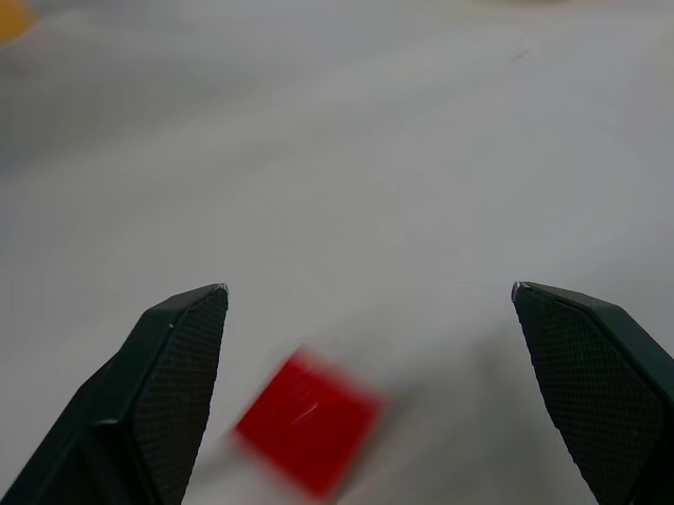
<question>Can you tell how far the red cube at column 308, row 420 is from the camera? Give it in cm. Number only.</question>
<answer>9.7</answer>
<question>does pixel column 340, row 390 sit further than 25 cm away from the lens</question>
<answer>No.</answer>
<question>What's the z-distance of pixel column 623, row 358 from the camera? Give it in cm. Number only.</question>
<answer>6.4</answer>
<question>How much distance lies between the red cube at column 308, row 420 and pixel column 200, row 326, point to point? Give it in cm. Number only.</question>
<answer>3.6</answer>
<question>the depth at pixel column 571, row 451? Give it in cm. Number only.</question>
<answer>7.9</answer>
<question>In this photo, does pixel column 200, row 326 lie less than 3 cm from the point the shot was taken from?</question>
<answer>No.</answer>
